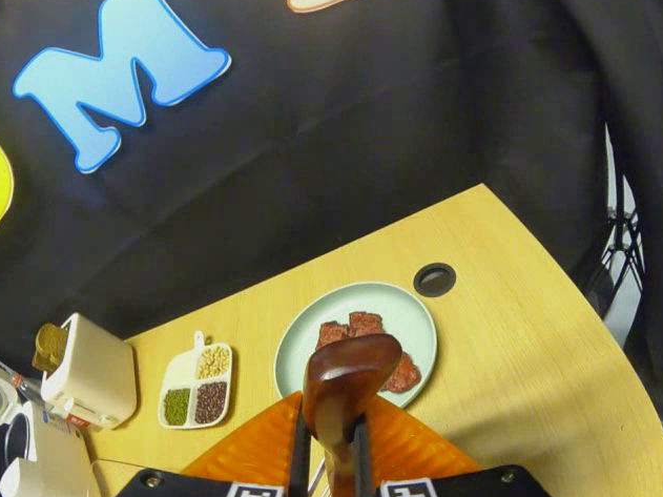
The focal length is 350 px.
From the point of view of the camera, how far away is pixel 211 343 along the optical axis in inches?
20.06

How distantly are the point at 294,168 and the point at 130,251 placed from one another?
14.84 inches

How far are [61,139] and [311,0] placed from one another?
0.497m

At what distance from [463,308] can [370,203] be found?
311 mm

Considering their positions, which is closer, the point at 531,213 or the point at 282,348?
the point at 282,348

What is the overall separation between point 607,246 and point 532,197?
328 mm

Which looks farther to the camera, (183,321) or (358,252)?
(183,321)

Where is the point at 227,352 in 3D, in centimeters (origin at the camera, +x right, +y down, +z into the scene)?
(-15.3, 17.4, 46.0)

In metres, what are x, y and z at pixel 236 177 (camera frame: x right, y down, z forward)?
(-0.159, -0.137, 0.545)

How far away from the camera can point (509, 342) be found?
0.295 metres

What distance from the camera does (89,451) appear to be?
42.7cm

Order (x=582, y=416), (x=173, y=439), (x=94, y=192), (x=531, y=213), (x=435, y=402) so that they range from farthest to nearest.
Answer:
(x=531, y=213) > (x=94, y=192) > (x=173, y=439) > (x=435, y=402) > (x=582, y=416)

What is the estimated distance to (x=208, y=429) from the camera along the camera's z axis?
380 mm

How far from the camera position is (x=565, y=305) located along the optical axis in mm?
287

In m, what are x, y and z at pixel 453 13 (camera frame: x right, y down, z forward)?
(0.193, -0.422, 0.379)

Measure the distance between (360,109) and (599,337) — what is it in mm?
482

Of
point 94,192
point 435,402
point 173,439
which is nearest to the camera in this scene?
point 435,402

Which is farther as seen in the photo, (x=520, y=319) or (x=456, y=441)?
(x=520, y=319)

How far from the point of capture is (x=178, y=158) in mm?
506

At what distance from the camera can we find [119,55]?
0.372m

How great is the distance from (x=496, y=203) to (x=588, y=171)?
0.260 metres

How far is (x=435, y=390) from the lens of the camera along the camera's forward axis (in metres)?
0.297

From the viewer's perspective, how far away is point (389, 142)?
531 millimetres
